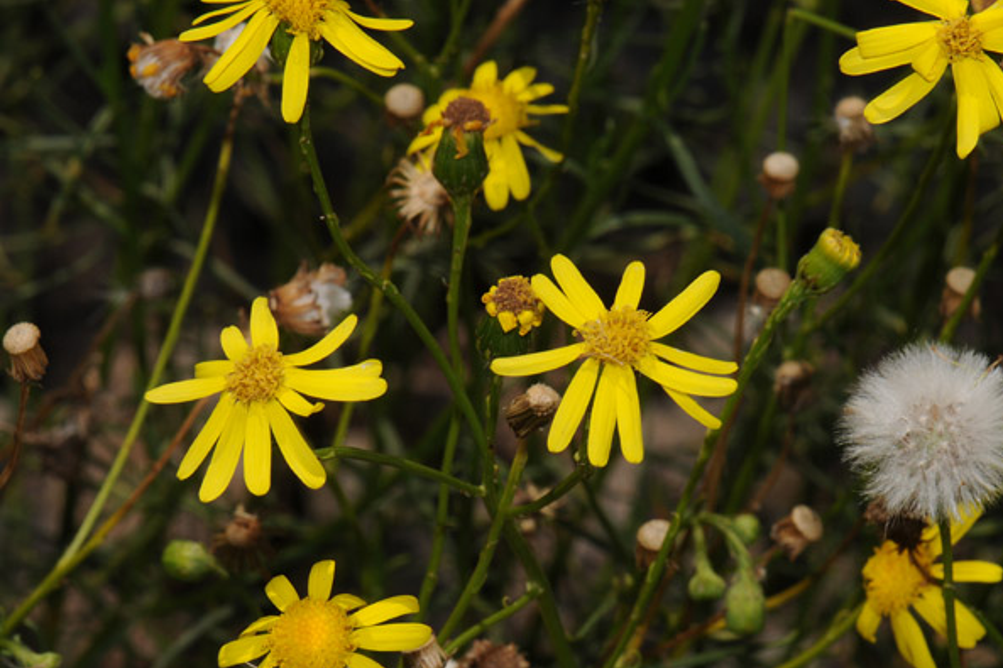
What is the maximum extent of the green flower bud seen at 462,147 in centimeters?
About 1.0 centimetres.
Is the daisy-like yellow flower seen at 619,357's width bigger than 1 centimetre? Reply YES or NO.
YES.
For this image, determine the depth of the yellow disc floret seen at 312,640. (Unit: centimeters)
About 19.5 centimetres.
